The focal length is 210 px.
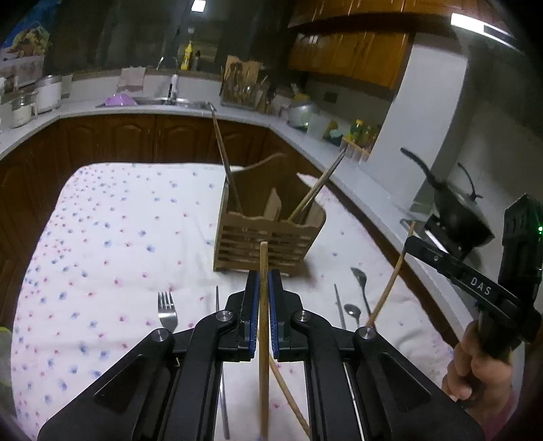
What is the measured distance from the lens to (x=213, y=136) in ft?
3.935

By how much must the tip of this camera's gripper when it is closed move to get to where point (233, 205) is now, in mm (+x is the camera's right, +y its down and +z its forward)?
(-40, -60, 170)

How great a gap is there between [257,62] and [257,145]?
0.775 metres

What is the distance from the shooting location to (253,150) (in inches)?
52.93

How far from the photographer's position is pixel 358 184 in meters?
0.742

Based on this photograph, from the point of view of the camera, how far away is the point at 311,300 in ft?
1.087

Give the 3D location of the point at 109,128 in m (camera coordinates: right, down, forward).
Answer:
(-0.906, -0.560, 0.907)

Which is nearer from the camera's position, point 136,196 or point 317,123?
point 136,196

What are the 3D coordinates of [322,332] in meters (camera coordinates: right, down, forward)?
(0.021, 0.038, 0.064)

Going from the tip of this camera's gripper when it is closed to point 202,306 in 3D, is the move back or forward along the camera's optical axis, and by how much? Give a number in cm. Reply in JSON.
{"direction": "forward", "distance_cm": 13.7}

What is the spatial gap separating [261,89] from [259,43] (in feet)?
1.721

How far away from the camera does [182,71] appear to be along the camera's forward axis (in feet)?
4.054

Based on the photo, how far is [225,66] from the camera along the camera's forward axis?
48.90 inches

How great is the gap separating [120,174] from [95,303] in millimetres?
368

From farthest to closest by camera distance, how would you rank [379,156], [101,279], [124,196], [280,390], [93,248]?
[379,156] > [124,196] > [93,248] > [101,279] > [280,390]

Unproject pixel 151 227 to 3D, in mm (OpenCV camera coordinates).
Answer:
(-204, 9, 353)

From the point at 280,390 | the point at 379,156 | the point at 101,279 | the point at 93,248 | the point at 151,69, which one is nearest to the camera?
the point at 280,390

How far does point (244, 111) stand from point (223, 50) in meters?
0.676

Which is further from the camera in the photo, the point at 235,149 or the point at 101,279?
the point at 235,149

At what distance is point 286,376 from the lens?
216 mm

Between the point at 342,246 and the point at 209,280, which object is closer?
the point at 209,280

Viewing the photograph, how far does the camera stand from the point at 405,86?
2.147 feet

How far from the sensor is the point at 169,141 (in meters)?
1.120

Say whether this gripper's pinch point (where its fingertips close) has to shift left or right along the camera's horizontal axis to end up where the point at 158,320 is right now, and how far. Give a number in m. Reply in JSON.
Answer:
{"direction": "left", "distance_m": 0.134}

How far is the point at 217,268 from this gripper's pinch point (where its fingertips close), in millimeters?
215

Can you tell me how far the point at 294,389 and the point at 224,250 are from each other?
0.727ft

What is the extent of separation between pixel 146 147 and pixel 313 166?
977 millimetres
